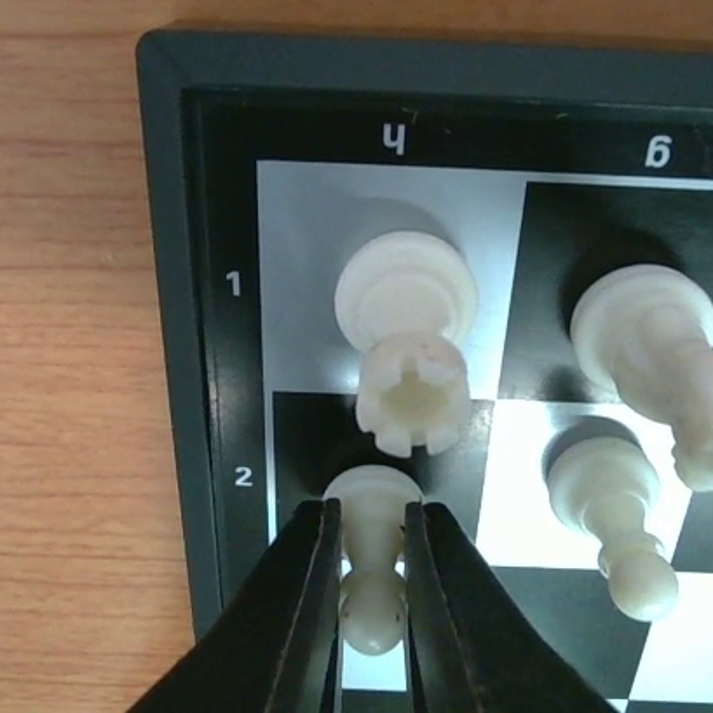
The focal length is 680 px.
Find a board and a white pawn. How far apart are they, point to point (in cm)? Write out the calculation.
Board: pixel (569, 164), depth: about 8.2 cm
White pawn: pixel (604, 485), depth: about 9.4 cm
Offset across the image: about 4.3 cm
Depth offset = 9.4 - 8.2 = 1.2 cm
Distance = sqrt(offset across the image^2 + depth offset^2) = sqrt(4.3^2 + 1.2^2) = 4.5 cm
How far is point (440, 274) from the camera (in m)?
0.081
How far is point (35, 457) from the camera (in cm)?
12.2
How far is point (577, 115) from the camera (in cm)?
7.9
